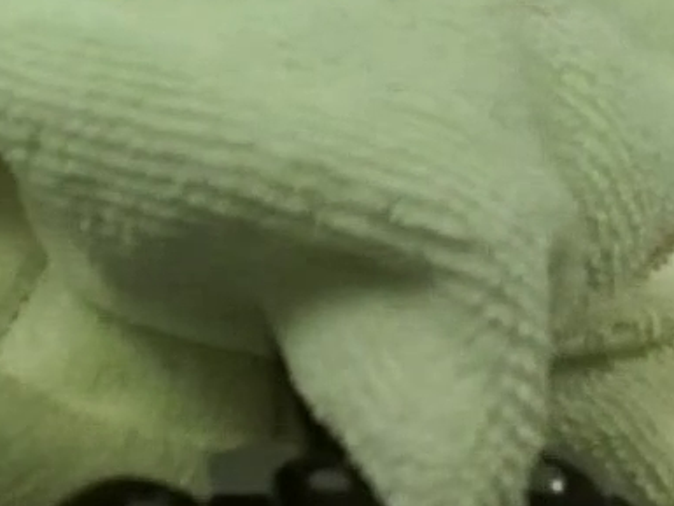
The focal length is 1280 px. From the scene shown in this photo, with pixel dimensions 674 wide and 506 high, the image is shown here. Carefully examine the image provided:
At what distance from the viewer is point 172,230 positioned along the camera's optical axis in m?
0.138

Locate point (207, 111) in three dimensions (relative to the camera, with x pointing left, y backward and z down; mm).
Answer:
(14, -135, -15)

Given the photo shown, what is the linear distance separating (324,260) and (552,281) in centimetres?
2.4

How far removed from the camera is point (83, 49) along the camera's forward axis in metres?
0.140

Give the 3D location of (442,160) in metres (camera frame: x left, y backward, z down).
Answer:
(-0.010, -0.134, -0.009)

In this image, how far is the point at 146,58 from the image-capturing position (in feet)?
0.456

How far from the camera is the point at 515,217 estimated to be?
0.442 feet

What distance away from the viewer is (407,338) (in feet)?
0.439

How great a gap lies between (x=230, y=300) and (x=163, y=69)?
0.027 metres

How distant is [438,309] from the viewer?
13.4 centimetres

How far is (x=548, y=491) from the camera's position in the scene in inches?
5.15

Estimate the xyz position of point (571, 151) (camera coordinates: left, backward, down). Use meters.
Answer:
(-0.024, -0.143, -0.011)

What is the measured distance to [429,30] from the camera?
143mm

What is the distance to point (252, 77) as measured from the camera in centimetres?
13.8
